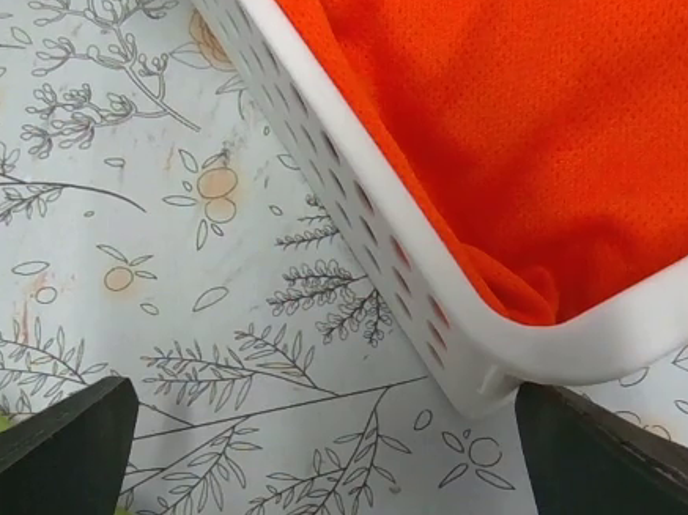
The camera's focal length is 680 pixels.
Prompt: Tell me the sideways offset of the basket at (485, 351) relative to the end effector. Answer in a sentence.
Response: Centering the tool tip on the basket at (485, 351) calls for a sideways translation of 2.4 cm right.

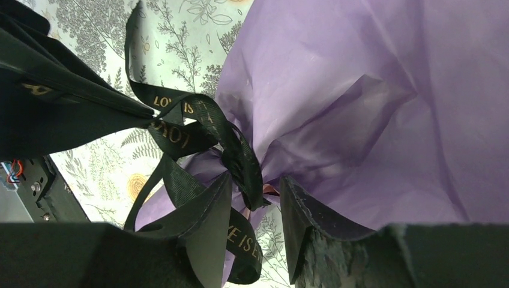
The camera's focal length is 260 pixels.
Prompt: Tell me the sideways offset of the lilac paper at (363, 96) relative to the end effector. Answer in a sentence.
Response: Centering the tool tip on the lilac paper at (363, 96) calls for a sideways translation of 5.7 cm right.

